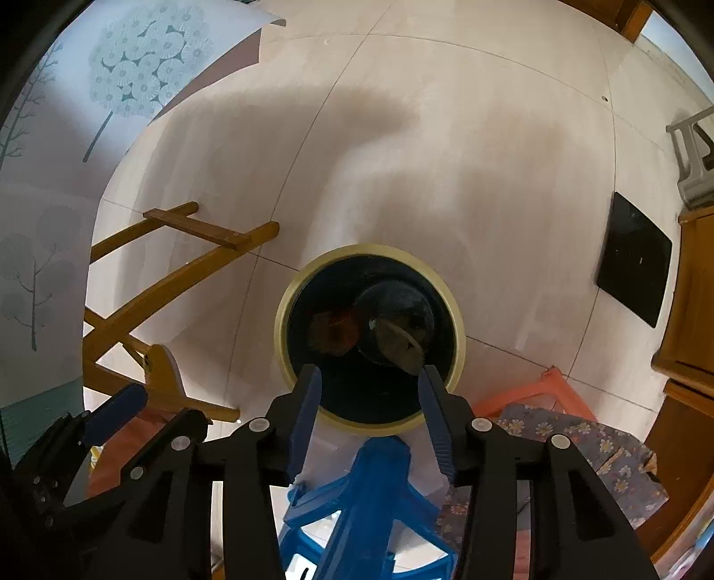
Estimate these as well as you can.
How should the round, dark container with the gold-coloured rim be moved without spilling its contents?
Grip the rim and keep it upright
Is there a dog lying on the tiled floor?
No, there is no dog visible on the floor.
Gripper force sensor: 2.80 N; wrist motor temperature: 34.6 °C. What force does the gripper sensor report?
2.80 N
What's the camera depth reading for the flower-patterned cloth at (580, 437) (centimetres)?
The flower-patterned cloth at (580, 437) sits about 23.5 cm away.
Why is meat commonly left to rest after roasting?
Resting allows the juices to redistribute, so that less liquid is lost when the meat is carved.
Estimate the depth separation of the point at (397, 339) relative to the surface at (138, 317). Report lengths in centimetres.
23.5 cm farther.
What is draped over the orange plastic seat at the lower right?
A grey floral cloth
